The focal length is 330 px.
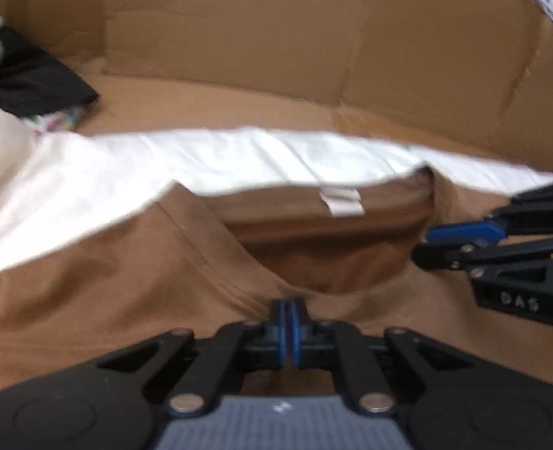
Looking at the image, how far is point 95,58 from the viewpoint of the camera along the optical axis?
32.2 centimetres

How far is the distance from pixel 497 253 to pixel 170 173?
7.55 inches

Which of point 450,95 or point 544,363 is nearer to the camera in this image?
point 544,363

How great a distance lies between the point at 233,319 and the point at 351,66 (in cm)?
27.8

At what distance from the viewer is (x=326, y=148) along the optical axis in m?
0.244

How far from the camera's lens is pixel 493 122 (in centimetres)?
30.9

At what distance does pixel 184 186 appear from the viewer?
18.6cm

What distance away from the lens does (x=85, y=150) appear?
202 millimetres

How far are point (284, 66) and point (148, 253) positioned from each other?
0.248 meters

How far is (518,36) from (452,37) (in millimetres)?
83

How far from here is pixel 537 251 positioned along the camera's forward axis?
105 mm

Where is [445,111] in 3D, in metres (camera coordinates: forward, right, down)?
(0.316, 0.190, -0.129)

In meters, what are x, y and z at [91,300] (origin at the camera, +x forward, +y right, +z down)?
(0.136, -0.090, 0.036)

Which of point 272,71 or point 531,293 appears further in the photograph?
point 272,71

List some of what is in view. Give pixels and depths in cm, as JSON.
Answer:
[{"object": "cardboard floor", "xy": [207, 101], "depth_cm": 30.9}, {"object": "white cloth", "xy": [67, 185], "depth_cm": 17.9}, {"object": "brown T-shirt", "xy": [89, 294], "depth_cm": 13.7}]

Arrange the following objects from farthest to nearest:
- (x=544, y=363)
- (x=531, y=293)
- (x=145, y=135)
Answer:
(x=145, y=135) > (x=544, y=363) > (x=531, y=293)

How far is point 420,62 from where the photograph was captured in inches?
11.13

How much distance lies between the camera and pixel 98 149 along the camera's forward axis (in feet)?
0.672
